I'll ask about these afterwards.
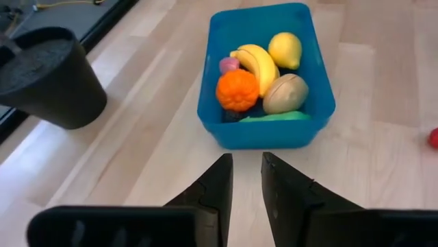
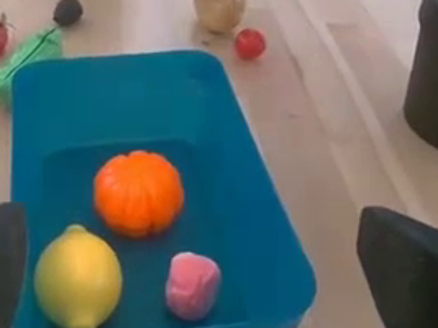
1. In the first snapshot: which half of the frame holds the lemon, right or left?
right
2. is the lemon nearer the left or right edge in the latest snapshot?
left
